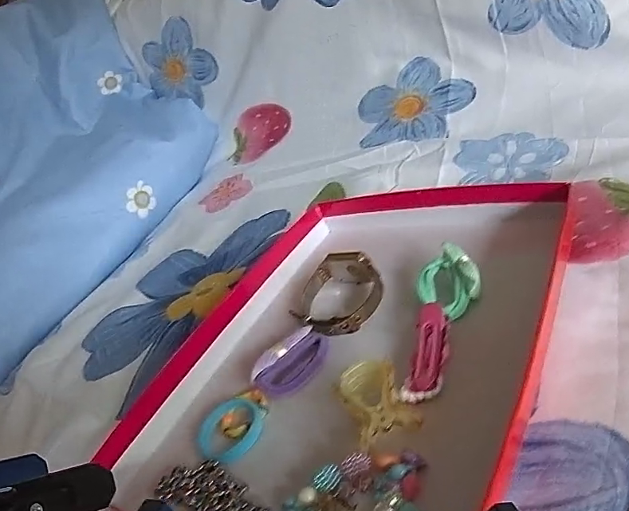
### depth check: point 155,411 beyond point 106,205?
nope

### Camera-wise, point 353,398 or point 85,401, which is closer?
point 353,398

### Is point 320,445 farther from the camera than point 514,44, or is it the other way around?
point 514,44

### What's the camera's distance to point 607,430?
0.169 m

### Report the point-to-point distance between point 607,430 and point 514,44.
0.457 m

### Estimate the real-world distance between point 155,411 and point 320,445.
0.116 m

